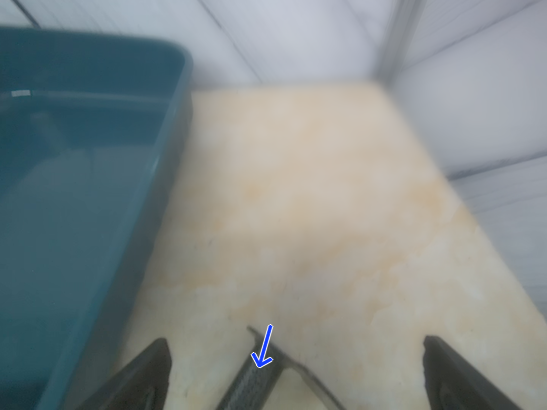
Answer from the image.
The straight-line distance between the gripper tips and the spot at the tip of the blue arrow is 6.4 centimeters.
